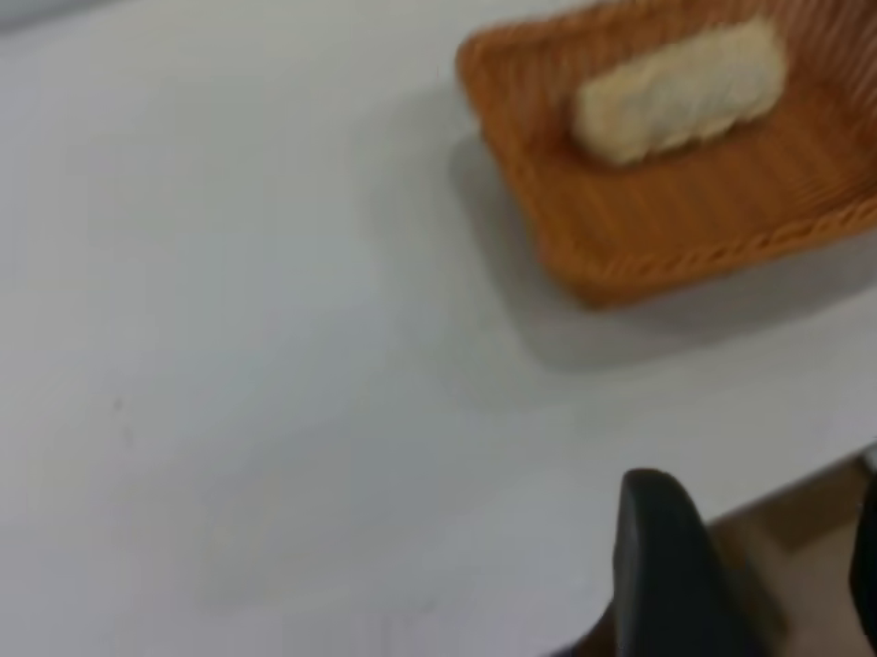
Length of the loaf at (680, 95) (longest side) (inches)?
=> It comes to about 5.5 in.
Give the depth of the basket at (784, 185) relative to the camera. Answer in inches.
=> 21.0 in or so.
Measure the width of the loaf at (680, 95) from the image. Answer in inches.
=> Around 2.3 in, I'd say.
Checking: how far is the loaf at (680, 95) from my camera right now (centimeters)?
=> That's 52.1 cm.
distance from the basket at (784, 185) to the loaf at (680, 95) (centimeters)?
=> Estimated: 8.8 cm.
